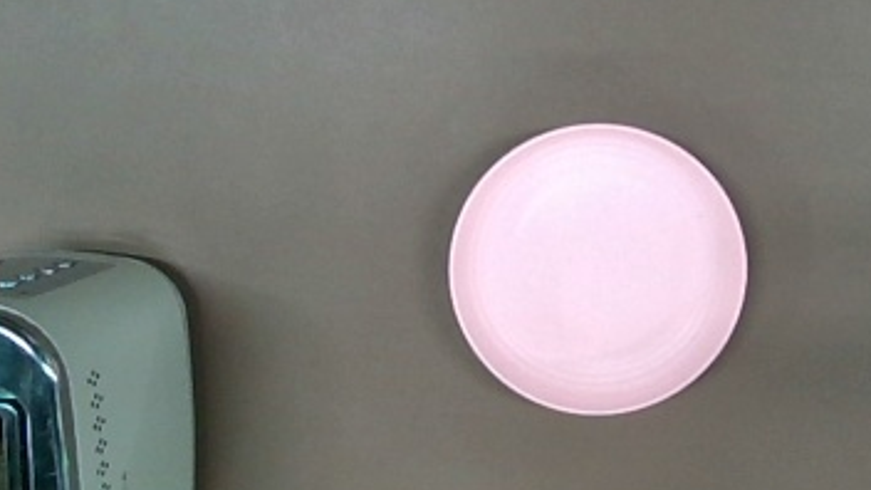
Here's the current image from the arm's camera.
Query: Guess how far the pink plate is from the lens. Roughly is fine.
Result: 26 inches.
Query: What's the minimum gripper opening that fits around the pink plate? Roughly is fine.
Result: 8 inches.
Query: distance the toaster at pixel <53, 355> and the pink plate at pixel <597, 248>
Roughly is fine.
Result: 13 inches.
